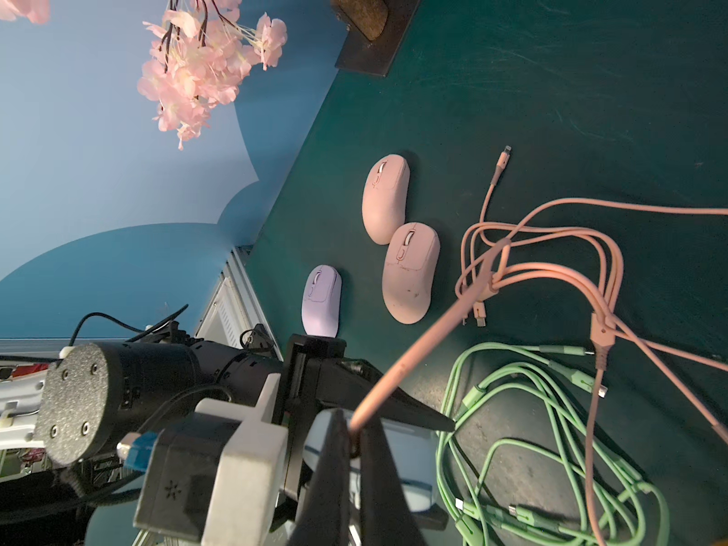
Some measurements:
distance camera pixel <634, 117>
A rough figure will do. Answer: 262 mm or so.
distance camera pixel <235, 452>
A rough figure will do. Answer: 105 mm or so.
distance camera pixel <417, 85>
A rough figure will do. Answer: 416 mm or so.
